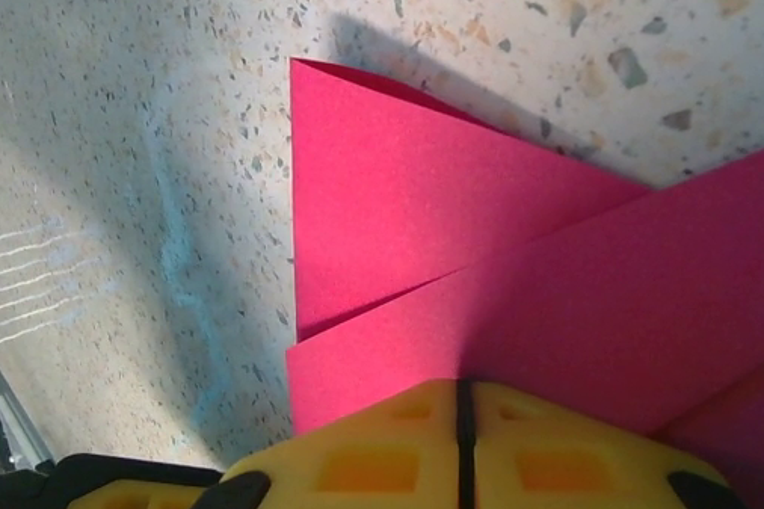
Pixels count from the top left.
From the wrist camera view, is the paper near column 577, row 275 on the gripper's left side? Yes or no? No
